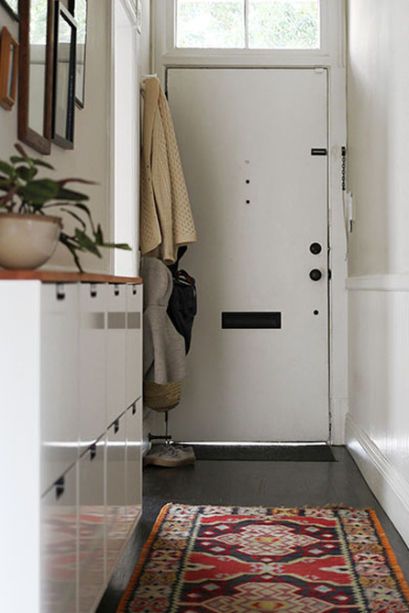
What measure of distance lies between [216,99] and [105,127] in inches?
70.1

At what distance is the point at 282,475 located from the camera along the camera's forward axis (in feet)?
15.2

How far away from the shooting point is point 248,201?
5497 mm

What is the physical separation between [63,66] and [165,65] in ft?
8.67

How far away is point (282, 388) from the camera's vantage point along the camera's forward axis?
17.9ft

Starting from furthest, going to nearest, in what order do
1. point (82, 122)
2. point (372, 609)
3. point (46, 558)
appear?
1. point (82, 122)
2. point (372, 609)
3. point (46, 558)

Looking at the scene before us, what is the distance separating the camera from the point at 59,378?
6.26 ft

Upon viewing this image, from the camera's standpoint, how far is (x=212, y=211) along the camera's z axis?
18.1 ft

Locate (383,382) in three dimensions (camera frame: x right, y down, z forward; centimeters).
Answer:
(72, 30, 405)

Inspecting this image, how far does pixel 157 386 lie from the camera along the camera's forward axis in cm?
493

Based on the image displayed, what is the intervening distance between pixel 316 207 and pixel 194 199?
0.67 meters

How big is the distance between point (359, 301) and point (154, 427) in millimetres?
1284

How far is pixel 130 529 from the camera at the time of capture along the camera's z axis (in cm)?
310

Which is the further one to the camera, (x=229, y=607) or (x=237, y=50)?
(x=237, y=50)

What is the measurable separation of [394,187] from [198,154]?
197 centimetres

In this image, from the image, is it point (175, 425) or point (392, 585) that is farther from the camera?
point (175, 425)

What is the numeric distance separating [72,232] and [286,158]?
2597 millimetres

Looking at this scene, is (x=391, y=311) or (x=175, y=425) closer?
(x=391, y=311)

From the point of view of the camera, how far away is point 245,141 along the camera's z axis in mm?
5502

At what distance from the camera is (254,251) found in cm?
549

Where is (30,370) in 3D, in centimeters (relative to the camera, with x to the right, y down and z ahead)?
(-30, 11, 174)

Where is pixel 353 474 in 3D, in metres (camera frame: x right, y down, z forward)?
(0.68, 0.76, 4.63)

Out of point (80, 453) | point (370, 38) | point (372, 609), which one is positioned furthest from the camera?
point (370, 38)
